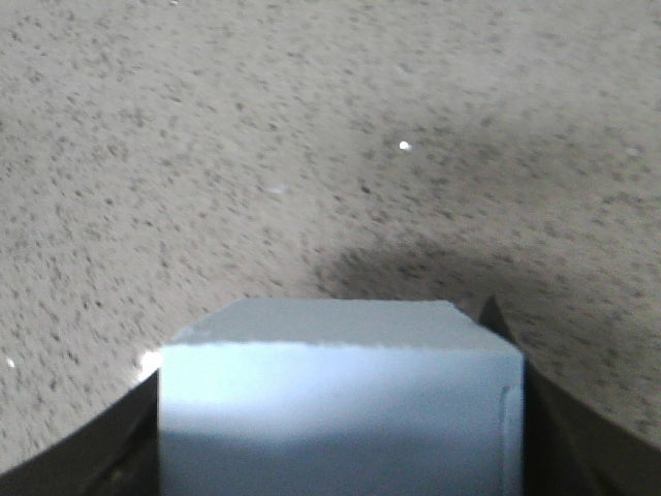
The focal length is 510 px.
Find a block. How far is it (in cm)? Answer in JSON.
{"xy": [290, 397], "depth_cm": 8.4}
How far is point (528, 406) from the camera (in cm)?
8.4
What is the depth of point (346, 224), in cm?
19.5
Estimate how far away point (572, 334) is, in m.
0.183
